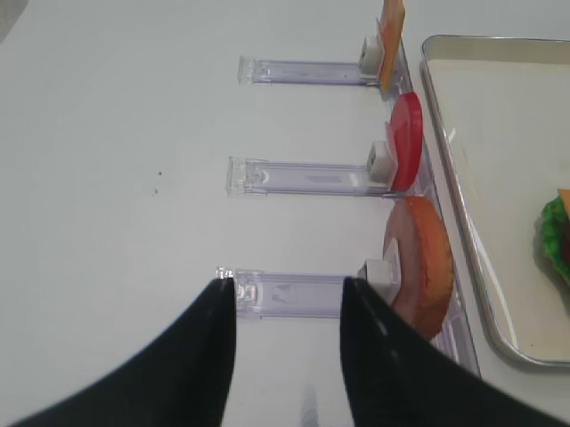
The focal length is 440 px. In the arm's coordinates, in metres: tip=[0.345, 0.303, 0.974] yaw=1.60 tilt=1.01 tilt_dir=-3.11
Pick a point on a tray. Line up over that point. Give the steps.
Tray: at (497, 91)
Where the gripper would land: (288, 425)
Error right in the image ≈ 0.234 m
Error up in the image ≈ 0.324 m
Image right, in the arm's axes = (cos(yaw), sin(yaw)) = (cos(1.60), sin(1.60)) = (-0.029, 1.000)
Image up, in the arm's axes = (-sin(yaw), cos(yaw)) = (-1.000, -0.029)
Move = error right × image right + error up × image up = 0.234 × (-0.029, 1.000) + 0.324 × (-1.000, -0.029) = (-0.331, 0.225) m
New position = tip + move = (0.345, 0.303) + (-0.331, 0.225) = (0.014, 0.528) m
Distance to move = √((-0.331)² + 0.225²) = 0.400 m
Lined up already (within 0.02 m)? 0.400 ≥ 0.02, so no
